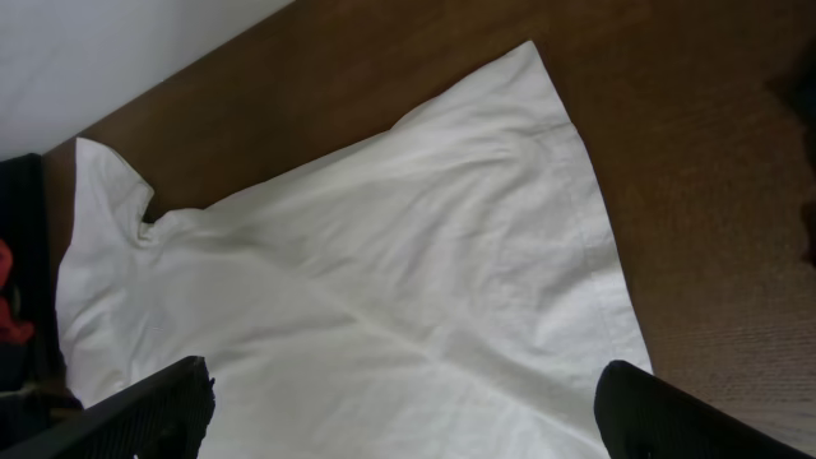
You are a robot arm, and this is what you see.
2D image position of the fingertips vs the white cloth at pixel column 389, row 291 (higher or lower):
lower
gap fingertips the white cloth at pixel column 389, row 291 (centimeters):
24.7
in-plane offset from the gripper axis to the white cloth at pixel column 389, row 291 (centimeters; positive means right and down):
-1.4, 11.7
